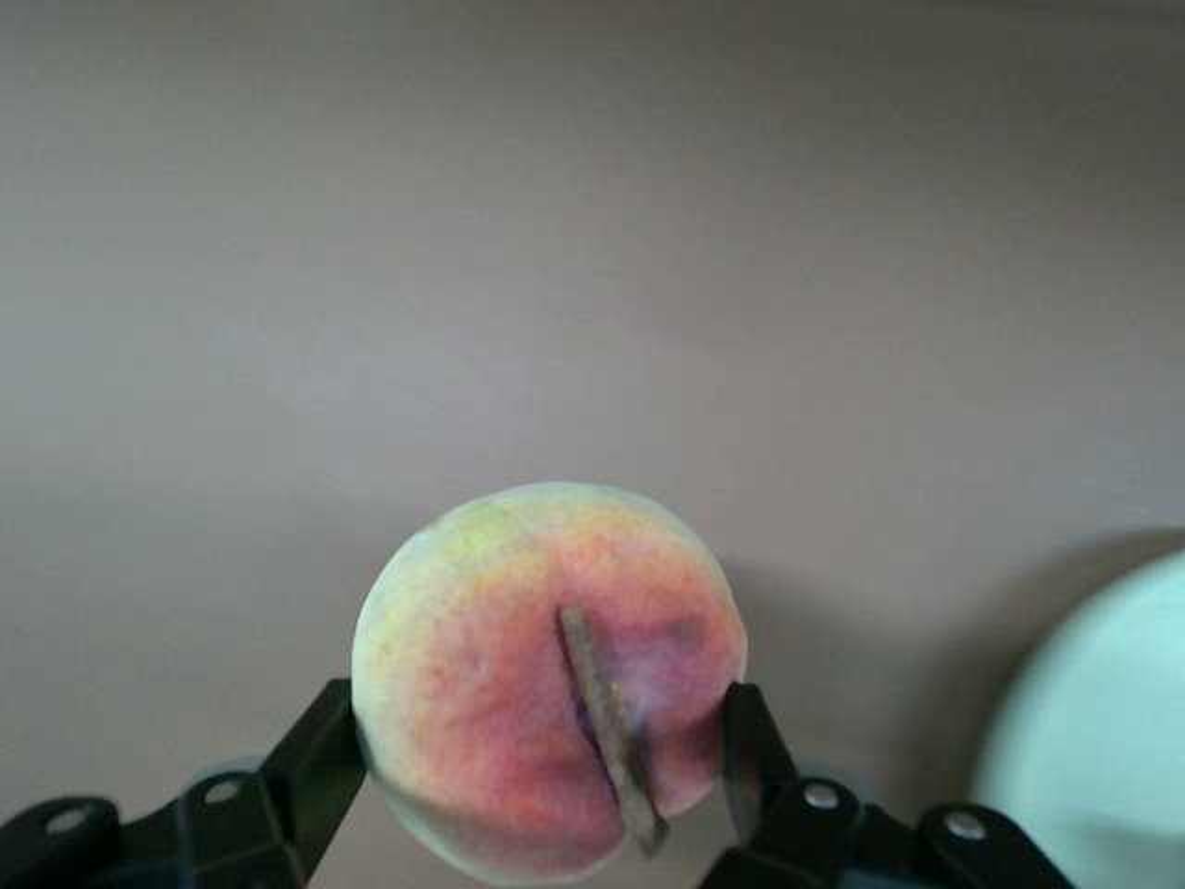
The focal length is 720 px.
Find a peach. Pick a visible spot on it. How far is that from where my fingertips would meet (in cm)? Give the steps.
Where the fingertips would meet: pixel (550, 708), depth: about 16.4 cm
Peach: pixel (478, 745), depth: about 13.0 cm
Forward = object depth - fingertip depth = 13.0 - 16.4 = -3.4 cm
Right of the fingertips: about -1.1 cm
Down from the fingertips: about -0.5 cm
Straight-line distance = sqrt(forward^2 + right^2 + down^2) = sqrt((-3.4)^2 + (-1.1)^2 + (-0.5)^2) = 3.6 cm
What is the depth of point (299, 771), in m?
0.119
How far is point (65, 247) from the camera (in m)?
0.310
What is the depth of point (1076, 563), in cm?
26.6
